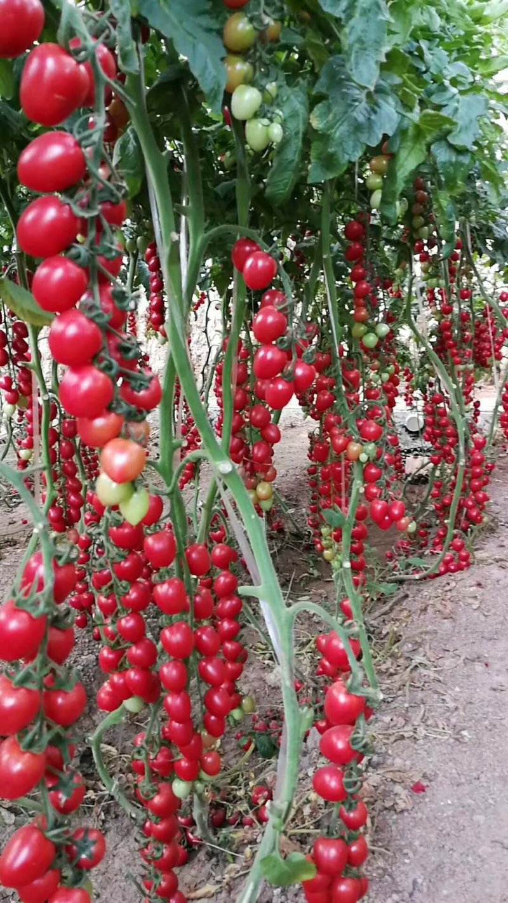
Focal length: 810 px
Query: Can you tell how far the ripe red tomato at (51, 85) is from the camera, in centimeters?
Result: The ripe red tomato at (51, 85) sits about 31.9 centimeters away.
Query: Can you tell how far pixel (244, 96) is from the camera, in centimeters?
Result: Pixel (244, 96) sits about 44.2 centimeters away.
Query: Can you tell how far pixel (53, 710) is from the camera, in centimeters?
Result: Pixel (53, 710) sits about 35.0 centimeters away.
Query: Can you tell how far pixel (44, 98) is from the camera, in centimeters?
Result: Pixel (44, 98) sits about 32.2 centimeters away.
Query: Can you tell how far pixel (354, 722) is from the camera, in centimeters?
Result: Pixel (354, 722) sits about 44.2 centimeters away.
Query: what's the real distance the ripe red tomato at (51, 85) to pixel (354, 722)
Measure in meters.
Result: Around 0.343 meters.
